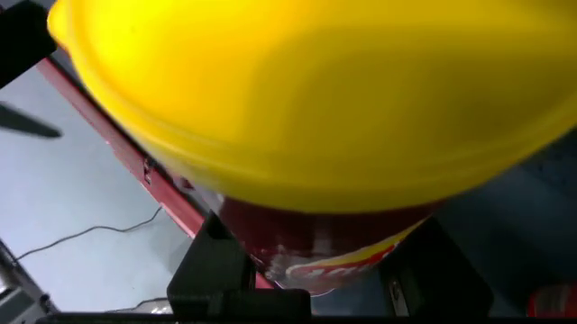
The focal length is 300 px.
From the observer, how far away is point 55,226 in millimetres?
1291

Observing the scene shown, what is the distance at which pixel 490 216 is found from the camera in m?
0.326

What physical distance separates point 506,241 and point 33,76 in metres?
2.190

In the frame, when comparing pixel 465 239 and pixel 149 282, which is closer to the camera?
pixel 465 239

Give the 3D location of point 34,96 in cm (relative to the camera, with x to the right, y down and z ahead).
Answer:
(-135.8, -35.9, 159.2)

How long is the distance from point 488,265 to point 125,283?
4.212ft

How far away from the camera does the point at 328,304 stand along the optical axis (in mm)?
284

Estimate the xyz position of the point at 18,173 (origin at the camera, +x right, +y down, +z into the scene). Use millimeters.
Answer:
(-1272, 47, 1403)

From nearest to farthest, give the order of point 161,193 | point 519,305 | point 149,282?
1. point 519,305
2. point 161,193
3. point 149,282

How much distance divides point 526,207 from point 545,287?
96 mm

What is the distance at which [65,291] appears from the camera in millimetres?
1171

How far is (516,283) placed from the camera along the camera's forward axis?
29.3 cm

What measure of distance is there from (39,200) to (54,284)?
0.407 m

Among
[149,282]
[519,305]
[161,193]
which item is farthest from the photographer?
[149,282]

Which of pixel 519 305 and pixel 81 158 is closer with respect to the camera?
pixel 519 305

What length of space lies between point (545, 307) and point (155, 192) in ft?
1.334

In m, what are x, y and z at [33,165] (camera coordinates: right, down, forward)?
(-1.216, 0.009, 1.421)

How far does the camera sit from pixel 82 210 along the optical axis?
1319 millimetres

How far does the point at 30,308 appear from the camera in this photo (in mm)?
409

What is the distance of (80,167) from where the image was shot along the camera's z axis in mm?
1402

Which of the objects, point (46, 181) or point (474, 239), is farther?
point (46, 181)

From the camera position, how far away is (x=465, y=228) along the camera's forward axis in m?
0.321
